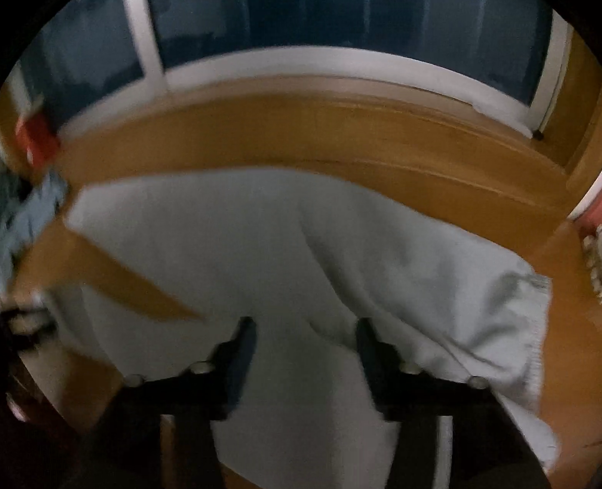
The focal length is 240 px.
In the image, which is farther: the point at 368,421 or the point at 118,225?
the point at 118,225

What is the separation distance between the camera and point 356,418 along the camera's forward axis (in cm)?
12.4

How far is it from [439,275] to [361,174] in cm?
13.6

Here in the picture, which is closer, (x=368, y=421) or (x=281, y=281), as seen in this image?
(x=368, y=421)

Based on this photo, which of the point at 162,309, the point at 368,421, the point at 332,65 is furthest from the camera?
the point at 332,65

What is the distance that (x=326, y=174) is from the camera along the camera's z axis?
0.821ft

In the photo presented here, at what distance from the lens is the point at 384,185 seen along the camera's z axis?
0.238 m

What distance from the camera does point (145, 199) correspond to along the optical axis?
249mm

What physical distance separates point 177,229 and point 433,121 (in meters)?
0.312

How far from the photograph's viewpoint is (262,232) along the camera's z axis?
0.678 ft

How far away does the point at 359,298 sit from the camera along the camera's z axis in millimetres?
173

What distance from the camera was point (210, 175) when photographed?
25.4 cm

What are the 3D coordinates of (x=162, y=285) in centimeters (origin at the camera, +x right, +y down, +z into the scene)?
(-12.7, 3.6, 18.7)

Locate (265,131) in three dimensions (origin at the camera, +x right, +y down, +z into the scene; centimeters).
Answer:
(-4.5, -14.3, 27.1)

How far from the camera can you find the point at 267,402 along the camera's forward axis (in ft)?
0.438

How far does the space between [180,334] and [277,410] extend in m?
0.096

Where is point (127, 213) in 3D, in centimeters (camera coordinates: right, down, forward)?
(-22.0, -4.3, 24.0)

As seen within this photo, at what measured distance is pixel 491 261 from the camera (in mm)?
179

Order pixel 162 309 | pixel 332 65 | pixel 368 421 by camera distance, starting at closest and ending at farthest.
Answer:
pixel 368 421 < pixel 162 309 < pixel 332 65

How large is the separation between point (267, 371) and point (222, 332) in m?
0.044

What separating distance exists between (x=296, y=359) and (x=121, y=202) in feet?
0.990

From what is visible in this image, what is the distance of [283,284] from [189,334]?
86mm
